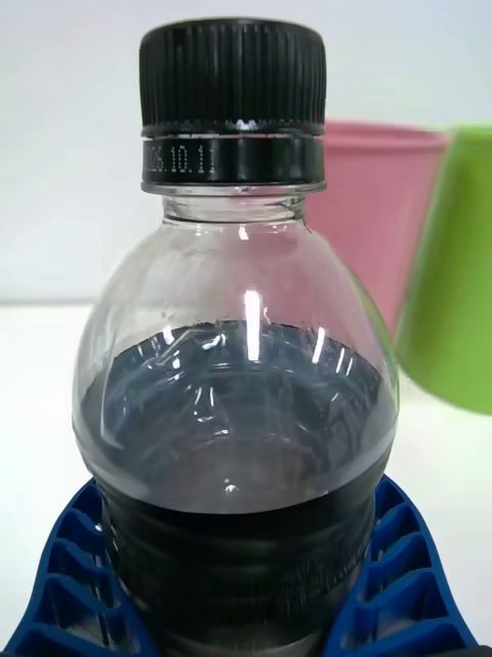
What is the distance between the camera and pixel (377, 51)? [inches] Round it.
15 inches from the camera.
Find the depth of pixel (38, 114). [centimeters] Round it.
42 centimeters.
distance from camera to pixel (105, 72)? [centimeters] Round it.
Looks like 40 centimeters.
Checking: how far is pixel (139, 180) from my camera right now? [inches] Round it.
18 inches.
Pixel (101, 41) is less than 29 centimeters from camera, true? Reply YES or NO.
NO
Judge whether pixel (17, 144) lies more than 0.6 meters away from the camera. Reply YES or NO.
NO
